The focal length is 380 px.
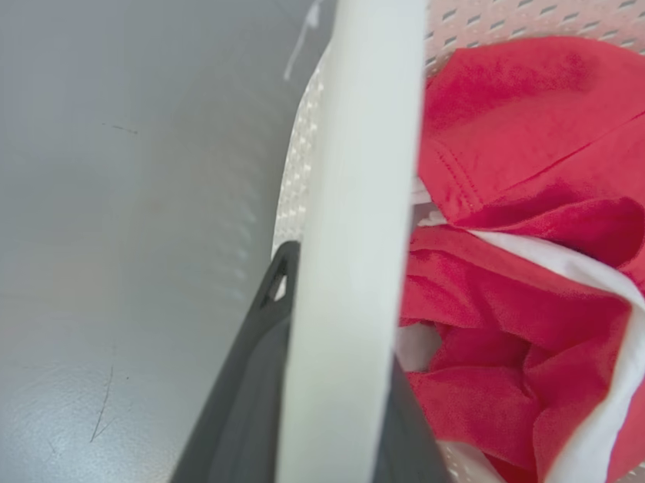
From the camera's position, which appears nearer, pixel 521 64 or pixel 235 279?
pixel 521 64

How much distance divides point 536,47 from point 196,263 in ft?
0.587

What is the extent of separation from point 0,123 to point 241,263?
0.127 metres

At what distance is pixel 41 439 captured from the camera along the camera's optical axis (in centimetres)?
17.2

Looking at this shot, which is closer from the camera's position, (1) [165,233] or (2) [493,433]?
(2) [493,433]

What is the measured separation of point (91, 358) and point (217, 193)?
102mm

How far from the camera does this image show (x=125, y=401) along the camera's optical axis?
0.610 feet

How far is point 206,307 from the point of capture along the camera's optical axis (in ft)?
0.641

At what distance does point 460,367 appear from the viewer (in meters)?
0.166

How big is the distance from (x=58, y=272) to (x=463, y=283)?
0.181m

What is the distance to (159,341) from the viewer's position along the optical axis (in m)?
0.189

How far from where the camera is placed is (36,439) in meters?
0.171

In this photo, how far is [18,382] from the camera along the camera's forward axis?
0.543ft

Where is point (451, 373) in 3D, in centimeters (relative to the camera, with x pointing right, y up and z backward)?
(5.5, -5.6, -16.5)

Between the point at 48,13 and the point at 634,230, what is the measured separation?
0.254m

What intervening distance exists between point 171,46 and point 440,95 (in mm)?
129

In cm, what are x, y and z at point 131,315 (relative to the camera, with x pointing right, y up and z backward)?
(-9.5, -3.7, -18.2)

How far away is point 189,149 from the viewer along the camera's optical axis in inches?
7.28

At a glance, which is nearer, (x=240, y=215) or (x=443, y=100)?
(x=443, y=100)

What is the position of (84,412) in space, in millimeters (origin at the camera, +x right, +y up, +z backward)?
(-117, -85, -179)

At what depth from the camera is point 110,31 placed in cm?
16.6
